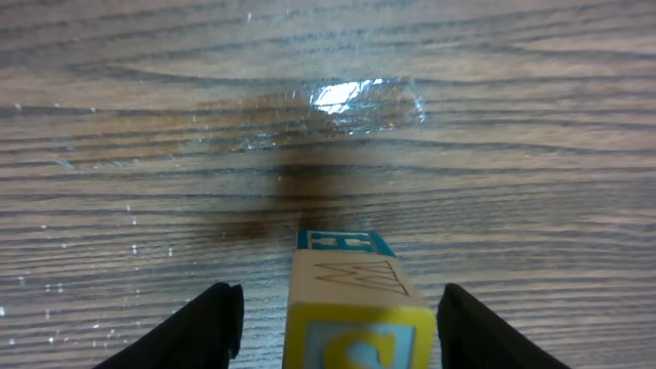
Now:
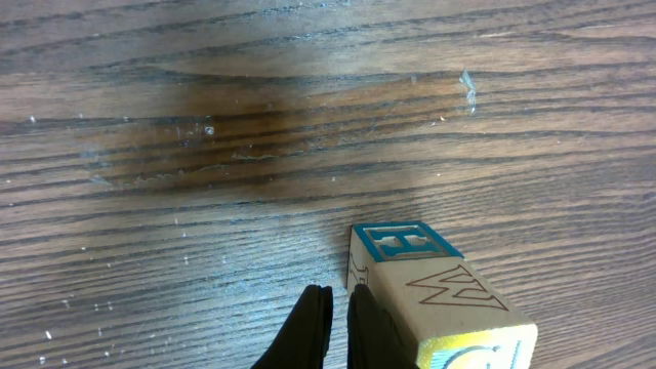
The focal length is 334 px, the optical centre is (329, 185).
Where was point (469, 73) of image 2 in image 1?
[417, 81]
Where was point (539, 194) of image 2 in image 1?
[511, 213]
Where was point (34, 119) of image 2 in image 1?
[19, 106]
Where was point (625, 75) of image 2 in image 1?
[596, 89]
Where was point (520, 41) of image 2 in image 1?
[469, 52]
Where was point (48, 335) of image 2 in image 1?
[2, 312]
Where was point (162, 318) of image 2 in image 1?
[107, 307]
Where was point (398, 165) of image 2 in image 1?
[346, 169]
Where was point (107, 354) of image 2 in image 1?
[51, 340]
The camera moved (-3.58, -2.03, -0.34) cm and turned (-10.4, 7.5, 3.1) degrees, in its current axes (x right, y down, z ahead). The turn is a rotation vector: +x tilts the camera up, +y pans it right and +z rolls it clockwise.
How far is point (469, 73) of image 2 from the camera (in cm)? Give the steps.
Match in image 1: (417, 81)
Lens distortion: small
Without the rotation = (417, 81) rotated by (10.4, -7.5, -3.1) degrees = (369, 10)
Disparity in x = 369 - 469 = -100 px
Pixels from centre = 369 - 329 = 40 px
Depth = (focal length · move right - pixels from centre · move ahead) / disparity = (334 · (-3.58) - 40 · (-0.34)) / (-100) = (-1195.72 - (-13.6)) / (-100) = -1182.12 / (-100) = 11.8 cm
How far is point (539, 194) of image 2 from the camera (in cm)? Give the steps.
Match in image 1: (511, 213)
Lens distortion: small
Without the rotation = (511, 213) rotated by (10.4, -7.5, -3.1) degrees = (458, 144)
Disparity in x = 458 - 539 = -81 px
Pixels from centre = 458 - 329 = 129 px
Depth = (focal length · move right - pixels from centre · move ahead) / disparity = (334 · (-3.58) - 129 · (-0.34)) / (-81) = (-1195.72 - (-43.86)) / (-81) = -1151.86 / (-81) = 14.2 cm
